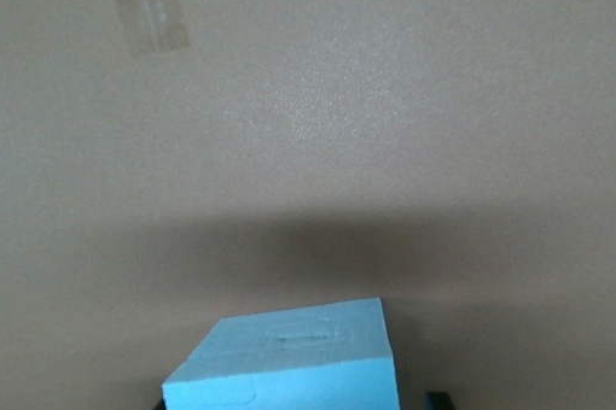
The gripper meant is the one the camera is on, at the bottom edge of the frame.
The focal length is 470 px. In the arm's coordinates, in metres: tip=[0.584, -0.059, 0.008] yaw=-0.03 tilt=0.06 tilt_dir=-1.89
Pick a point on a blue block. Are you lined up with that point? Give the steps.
Blue block: at (282, 405)
Where the gripper would land: (308, 407)
Error right in the picture ≈ -0.002 m
Error up in the picture ≈ 0.028 m
Picture right, in the arm's axes = (cos(yaw), sin(yaw)) = (cos(-0.03), sin(-0.03)) = (1.000, -0.030)
Picture up, in the arm's axes = (-sin(yaw), cos(yaw)) = (0.030, 1.000)
Move = error right * picture right + error up * picture up = -0.002 * (1.000, -0.030) + 0.028 * (0.030, 1.000) = (-0.001, 0.028) m
Goal = tip + move = (0.584, -0.059) + (-0.001, 0.028) = (0.583, -0.031) m
Length of the move = sqrt((-0.001)^2 + 0.028^2) = 0.028 m
Lined up (within 0.02 m)? 0.028 >= 0.02, so no
